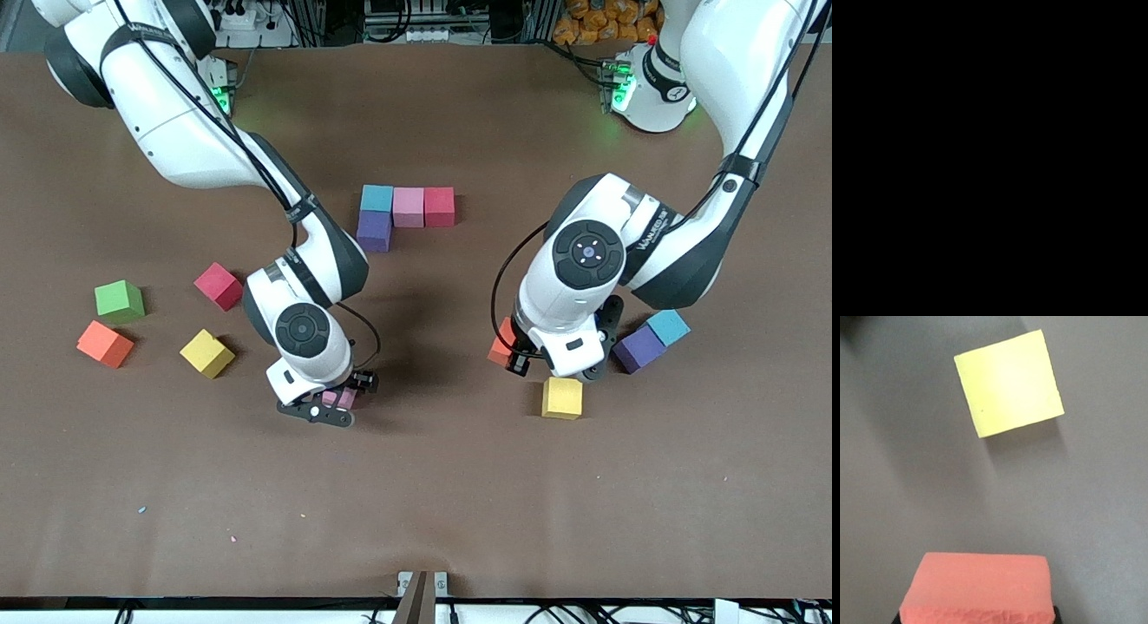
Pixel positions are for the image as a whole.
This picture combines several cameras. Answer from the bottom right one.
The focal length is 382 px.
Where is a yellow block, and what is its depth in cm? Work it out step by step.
Position in the image: (1009, 383)
Edge pixels: (965, 397), (1053, 371)
Span in the image = √((1053 − 965)² + (397 − 371)²) = 92 px
Actual span ≈ 6.3 cm
Distance from the camera = focal length × actual span / span in the image = 382 × 6.3 / 92 = 26.2 cm
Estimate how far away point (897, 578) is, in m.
0.356
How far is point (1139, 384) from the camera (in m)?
0.318
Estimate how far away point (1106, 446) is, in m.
0.329
